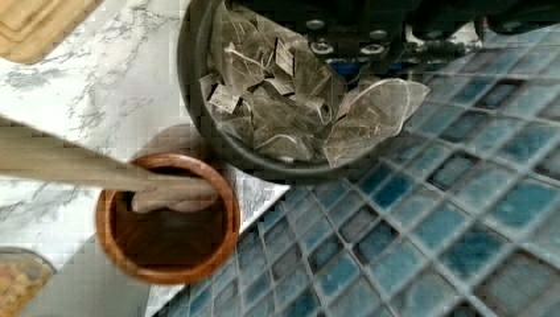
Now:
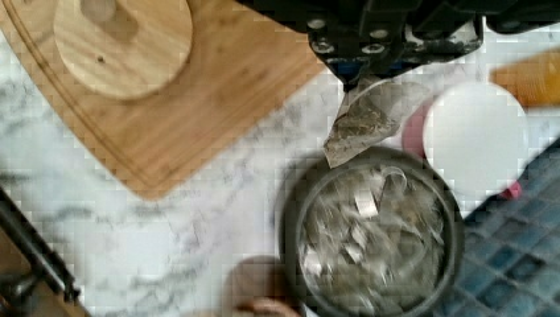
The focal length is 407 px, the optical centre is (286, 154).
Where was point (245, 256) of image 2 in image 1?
[160, 130]
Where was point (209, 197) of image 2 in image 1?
[103, 54]
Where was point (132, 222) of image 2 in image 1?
[7, 95]
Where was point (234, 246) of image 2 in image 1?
[146, 115]
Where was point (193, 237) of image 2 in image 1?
[91, 107]
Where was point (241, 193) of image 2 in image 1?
[144, 47]
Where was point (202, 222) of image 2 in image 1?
[99, 88]
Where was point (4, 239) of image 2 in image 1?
out of view
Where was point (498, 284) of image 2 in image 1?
[464, 117]
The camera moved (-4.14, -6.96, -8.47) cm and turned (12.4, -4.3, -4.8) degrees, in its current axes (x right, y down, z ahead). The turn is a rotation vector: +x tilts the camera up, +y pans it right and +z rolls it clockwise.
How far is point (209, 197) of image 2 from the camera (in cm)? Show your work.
In image 1: (103, 54)
Lens distortion: small
Without the rotation = (103, 54) rotated by (-12.4, 4.3, 4.8) degrees = (149, 133)
Shift in y = 133 − 197 = -64 px
Pixels from centre = 133 − 154 = -21 px
Depth = (focal length × move down − pixels from centre × move ahead) / shift = (407 × (-6.96) − (-21) × (-8.47)) / (-64) = (-2832.72 − 177.87) / (-64) = -3010.59 / (-64) = 47.0 cm
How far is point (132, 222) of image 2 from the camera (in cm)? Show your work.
In image 1: (7, 95)
Lens distortion: small
Without the rotation = (7, 95) rotated by (-12.4, 4.3, 4.8) degrees = (55, 164)
Shift in x = 55 − 132 = -77 px
Pixels from centre = 55 − 286 = -231 px
Depth = (focal length × move right − pixels from centre × move ahead) / shift = (407 × (-4.14) − (-231) × (-8.47)) / (-77) = (-1684.98 − 1956.57) / (-77) = -3641.55 / (-77) = 47.3 cm
